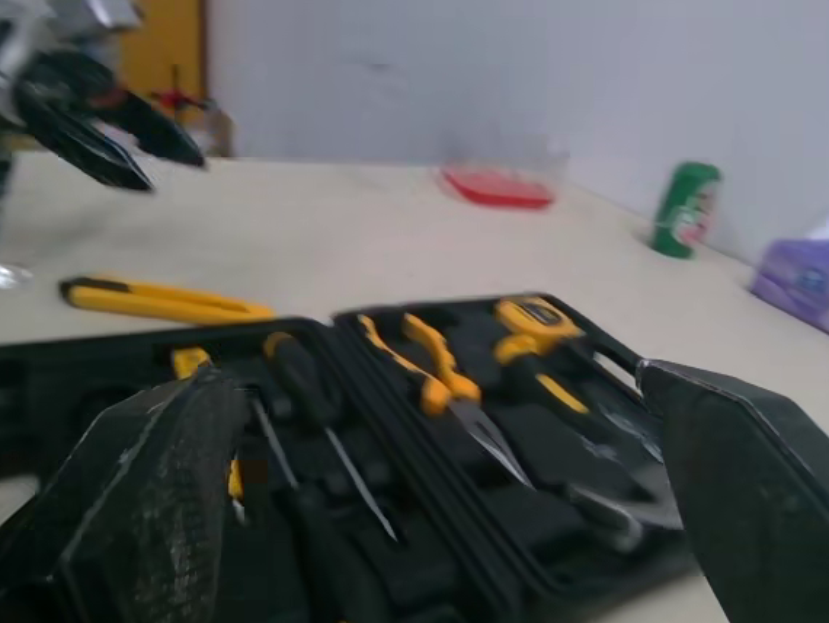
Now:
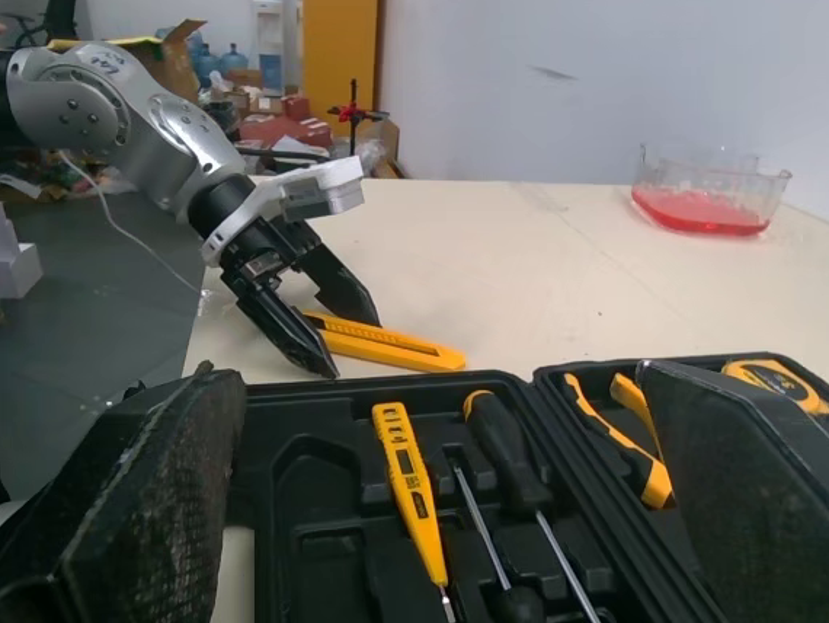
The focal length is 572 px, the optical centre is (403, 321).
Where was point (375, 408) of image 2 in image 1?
[175, 354]
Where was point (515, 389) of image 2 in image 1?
[313, 331]
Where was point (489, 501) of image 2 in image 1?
[284, 423]
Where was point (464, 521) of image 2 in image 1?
[260, 443]
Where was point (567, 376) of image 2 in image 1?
[360, 316]
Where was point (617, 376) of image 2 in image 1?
[406, 315]
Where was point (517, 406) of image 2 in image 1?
[314, 345]
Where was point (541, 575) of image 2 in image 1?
[327, 476]
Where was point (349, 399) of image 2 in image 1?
[149, 349]
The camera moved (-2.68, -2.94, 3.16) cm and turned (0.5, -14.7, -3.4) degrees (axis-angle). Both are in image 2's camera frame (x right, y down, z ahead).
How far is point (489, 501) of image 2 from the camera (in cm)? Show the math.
Match in image 1: (284, 423)
Lens distortion: small
Without the rotation = (284, 423) rotated by (-0.5, 14.7, 3.4) degrees = (426, 423)
Disparity in y = 423 - 501 = -78 px
Pixels from centre = 423 - 321 = 102 px
Depth = (focal length × move down - pixels from centre × move ahead) / disparity = (572 × (-2.94) - 102 × 3.16) / (-78) = (-1681.68 - 322.32) / (-78) = -2004 / (-78) = 25.7 cm
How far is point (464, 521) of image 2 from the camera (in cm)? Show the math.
Match in image 1: (260, 443)
Lens distortion: small
Without the rotation = (260, 443) rotated by (-0.5, 14.7, 3.4) degrees = (403, 440)
Disparity in y = 440 - 521 = -81 px
Pixels from centre = 440 - 321 = 119 px
Depth = (focal length × move down - pixels from centre × move ahead) / disparity = (572 × (-2.94) - 119 × 3.16) / (-81) = (-1681.68 - 376.04) / (-81) = -2057.72 / (-81) = 25.4 cm
